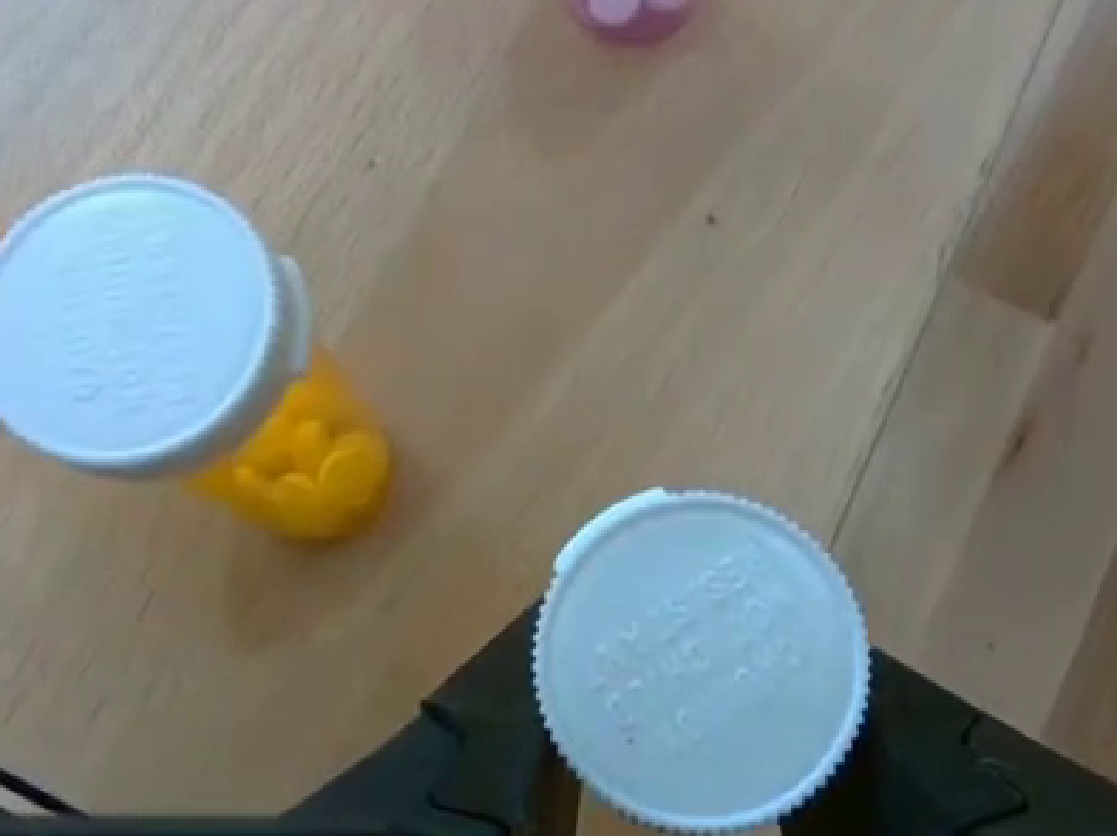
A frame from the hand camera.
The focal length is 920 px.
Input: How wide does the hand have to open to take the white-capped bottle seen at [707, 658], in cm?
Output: 2.6 cm
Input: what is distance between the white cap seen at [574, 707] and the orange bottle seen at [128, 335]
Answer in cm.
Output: 4.8 cm
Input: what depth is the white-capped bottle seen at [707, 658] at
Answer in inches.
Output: 2.8 in
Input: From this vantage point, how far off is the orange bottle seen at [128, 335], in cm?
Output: 7.7 cm
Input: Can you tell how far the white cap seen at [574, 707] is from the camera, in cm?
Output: 7.0 cm
